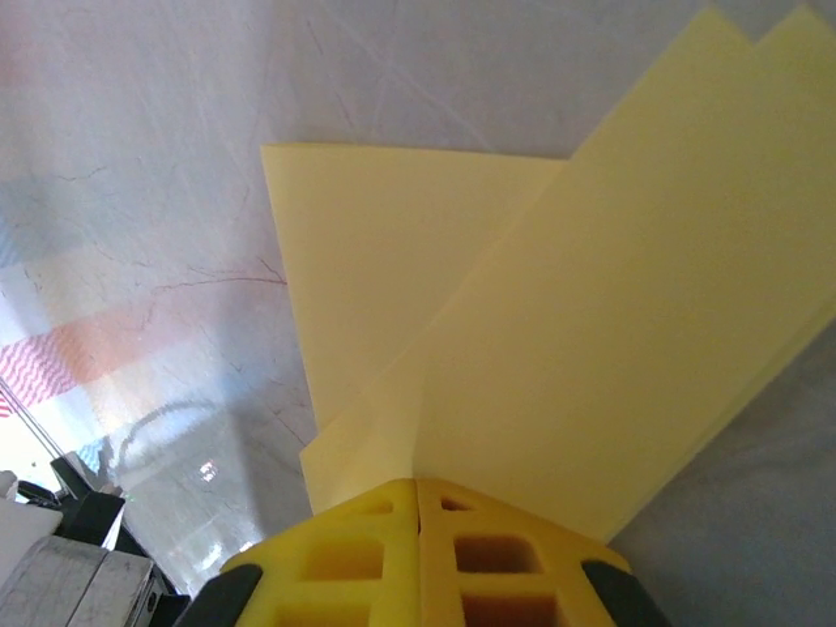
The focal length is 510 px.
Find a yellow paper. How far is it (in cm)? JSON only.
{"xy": [662, 280], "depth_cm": 5.1}
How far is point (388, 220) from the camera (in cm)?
7.2
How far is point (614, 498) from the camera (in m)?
0.07
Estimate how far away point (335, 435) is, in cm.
10.5
